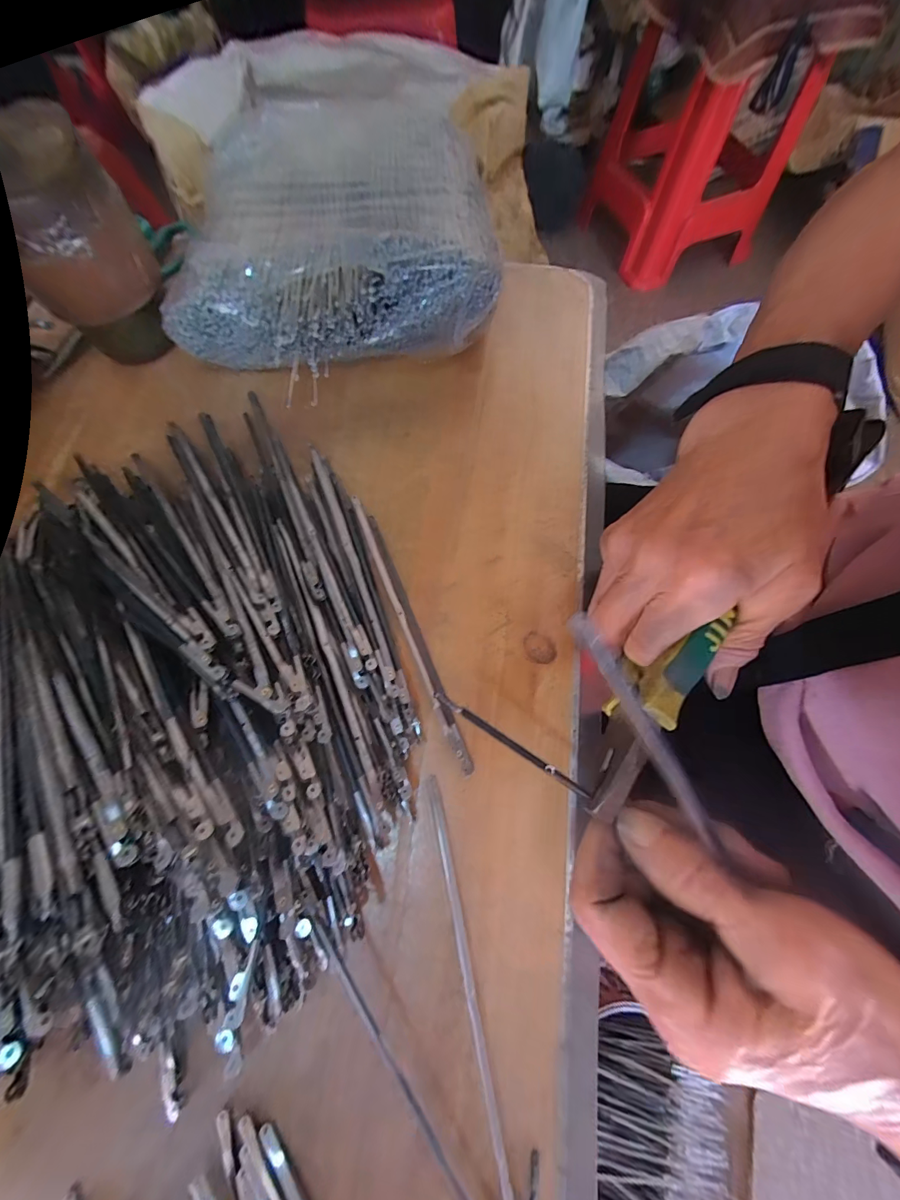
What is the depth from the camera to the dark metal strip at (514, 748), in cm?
16.0
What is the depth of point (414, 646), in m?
0.246
